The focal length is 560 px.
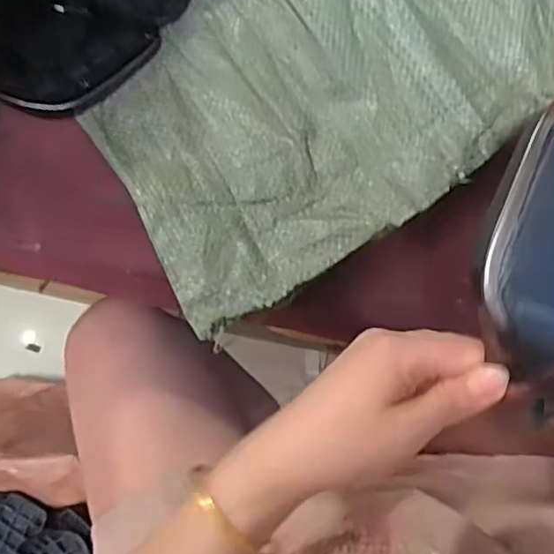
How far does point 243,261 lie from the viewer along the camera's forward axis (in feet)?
1.152

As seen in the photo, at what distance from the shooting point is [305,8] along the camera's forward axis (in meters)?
0.370

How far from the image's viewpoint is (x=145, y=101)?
0.398 m

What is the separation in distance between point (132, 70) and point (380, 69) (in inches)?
6.95

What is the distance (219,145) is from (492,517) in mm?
370

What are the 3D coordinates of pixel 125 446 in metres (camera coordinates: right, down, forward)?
(-0.118, 0.134, 0.475)

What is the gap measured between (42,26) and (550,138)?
0.332m

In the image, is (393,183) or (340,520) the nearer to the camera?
(393,183)

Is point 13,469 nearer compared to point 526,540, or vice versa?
point 526,540

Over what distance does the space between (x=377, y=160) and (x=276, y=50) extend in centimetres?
10.6

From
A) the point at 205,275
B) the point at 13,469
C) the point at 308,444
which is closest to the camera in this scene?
the point at 308,444

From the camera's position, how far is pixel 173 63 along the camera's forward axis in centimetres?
40.1

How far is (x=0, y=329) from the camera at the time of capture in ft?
3.706

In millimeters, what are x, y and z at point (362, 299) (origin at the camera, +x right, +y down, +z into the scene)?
(58, 15, 375)

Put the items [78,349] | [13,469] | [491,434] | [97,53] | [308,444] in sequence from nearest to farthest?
[308,444] → [97,53] → [78,349] → [491,434] → [13,469]

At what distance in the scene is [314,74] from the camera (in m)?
0.379

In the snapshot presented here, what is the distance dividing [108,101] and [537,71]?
0.295 m

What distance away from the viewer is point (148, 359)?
563 mm

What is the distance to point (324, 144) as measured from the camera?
37.5cm

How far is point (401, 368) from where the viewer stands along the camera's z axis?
0.860ft

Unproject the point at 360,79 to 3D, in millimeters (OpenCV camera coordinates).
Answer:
(57, -135, 372)

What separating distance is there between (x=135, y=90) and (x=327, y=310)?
20.6 centimetres

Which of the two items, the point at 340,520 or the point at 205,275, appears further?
the point at 340,520
